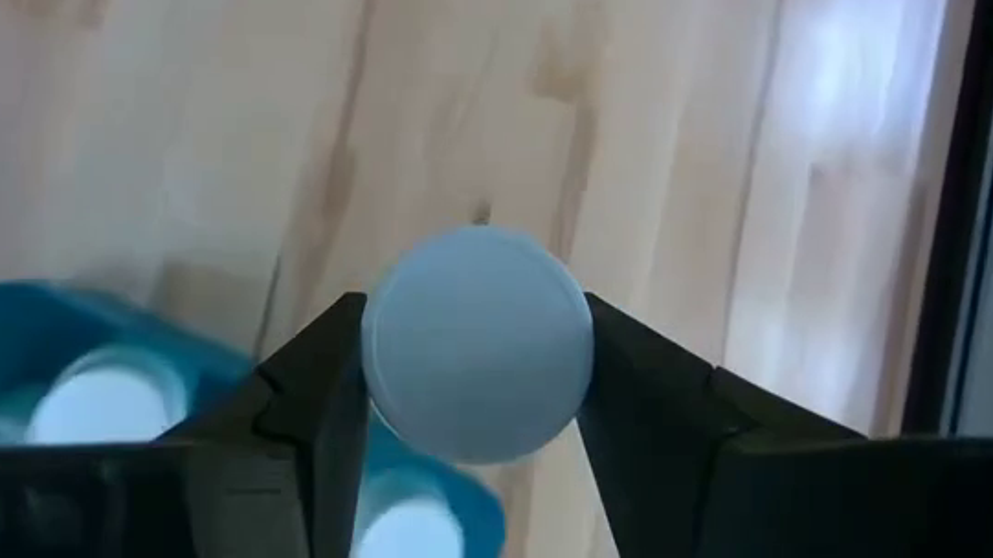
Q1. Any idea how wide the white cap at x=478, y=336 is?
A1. Around 0.034m

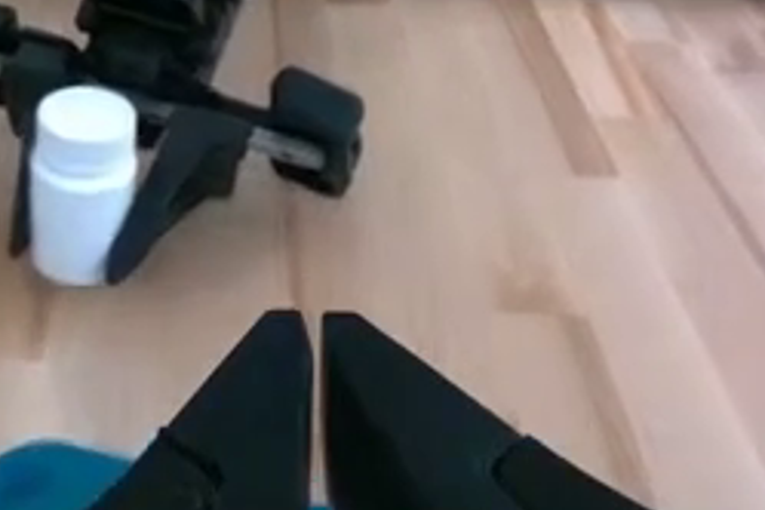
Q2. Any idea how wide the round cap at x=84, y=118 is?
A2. Around 0.035m

